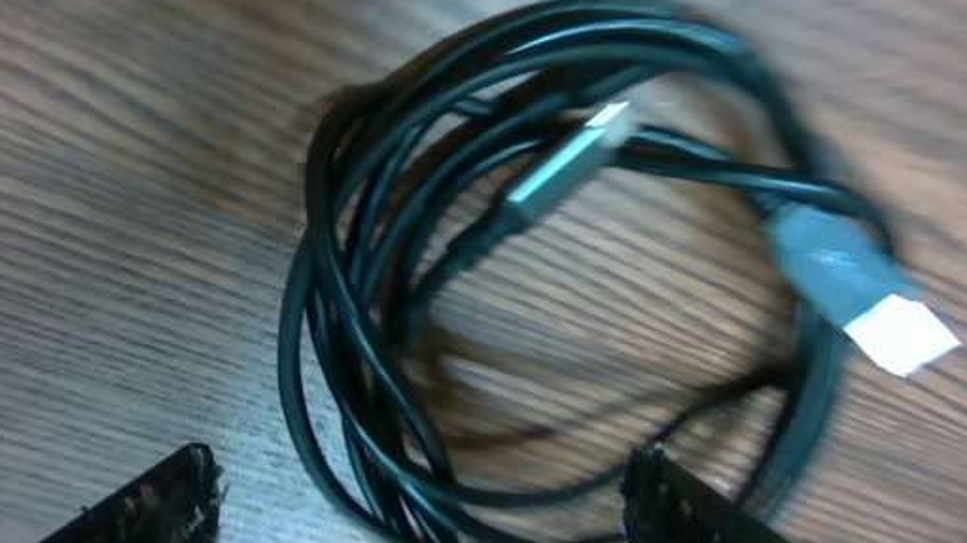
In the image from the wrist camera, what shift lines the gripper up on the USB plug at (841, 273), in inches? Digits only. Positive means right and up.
[3.5, 0.5]
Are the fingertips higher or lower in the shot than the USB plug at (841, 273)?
lower
